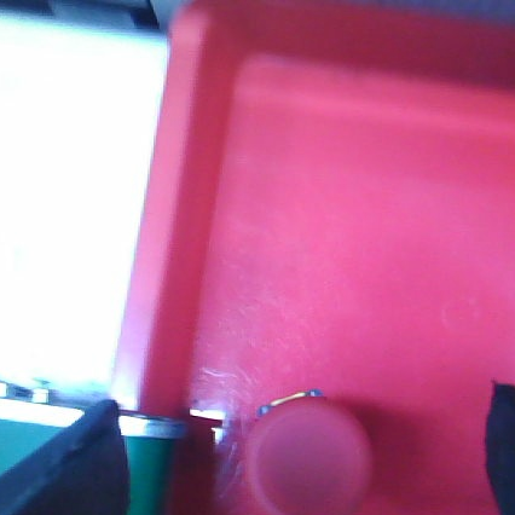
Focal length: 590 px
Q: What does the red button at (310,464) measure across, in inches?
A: 1.5 in
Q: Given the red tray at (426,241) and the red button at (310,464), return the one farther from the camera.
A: the red tray
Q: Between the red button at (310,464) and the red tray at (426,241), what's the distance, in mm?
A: 127 mm
